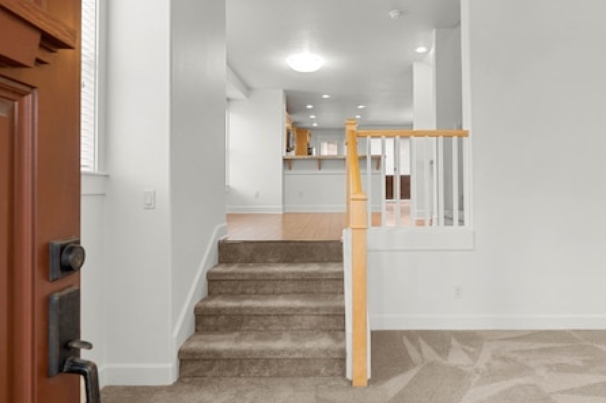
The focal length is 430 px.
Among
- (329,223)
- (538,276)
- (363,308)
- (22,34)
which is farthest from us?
(329,223)

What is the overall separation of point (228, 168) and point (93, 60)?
525cm

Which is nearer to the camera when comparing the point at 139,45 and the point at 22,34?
the point at 22,34

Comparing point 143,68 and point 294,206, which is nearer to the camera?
point 143,68

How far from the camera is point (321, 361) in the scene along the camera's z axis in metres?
2.64

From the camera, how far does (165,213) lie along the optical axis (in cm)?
261

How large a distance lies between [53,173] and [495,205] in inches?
134

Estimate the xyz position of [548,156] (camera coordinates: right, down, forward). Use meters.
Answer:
(2.04, -0.37, 3.38)

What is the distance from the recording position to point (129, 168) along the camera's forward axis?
2.63m

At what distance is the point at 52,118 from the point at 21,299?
244 mm

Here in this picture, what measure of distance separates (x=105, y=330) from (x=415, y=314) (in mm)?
2259

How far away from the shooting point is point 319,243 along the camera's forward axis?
353 cm

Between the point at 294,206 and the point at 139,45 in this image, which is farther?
the point at 294,206

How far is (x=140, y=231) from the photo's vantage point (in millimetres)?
2610

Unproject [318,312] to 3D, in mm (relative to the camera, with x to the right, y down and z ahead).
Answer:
(116, 763, 2919)

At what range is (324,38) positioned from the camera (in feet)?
16.6

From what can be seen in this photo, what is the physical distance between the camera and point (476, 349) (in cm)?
296

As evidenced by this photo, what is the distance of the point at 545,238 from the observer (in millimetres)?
3384

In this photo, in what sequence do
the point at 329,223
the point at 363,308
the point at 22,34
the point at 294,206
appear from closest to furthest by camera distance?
the point at 22,34, the point at 363,308, the point at 329,223, the point at 294,206

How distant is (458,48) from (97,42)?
3.67m

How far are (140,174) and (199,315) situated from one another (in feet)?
3.35

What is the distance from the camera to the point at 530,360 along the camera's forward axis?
2739 mm

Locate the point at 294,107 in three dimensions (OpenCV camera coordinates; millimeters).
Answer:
(-166, -2058, 9346)
